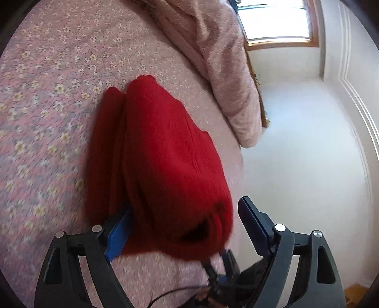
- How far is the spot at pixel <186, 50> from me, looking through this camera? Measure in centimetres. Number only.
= 30.7
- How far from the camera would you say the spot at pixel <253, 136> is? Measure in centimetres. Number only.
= 89.0
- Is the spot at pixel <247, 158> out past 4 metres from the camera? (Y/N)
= N
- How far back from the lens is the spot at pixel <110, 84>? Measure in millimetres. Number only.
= 148
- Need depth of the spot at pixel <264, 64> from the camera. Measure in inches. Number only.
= 80.8
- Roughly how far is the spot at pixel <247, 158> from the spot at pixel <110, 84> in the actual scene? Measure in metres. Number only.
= 2.088
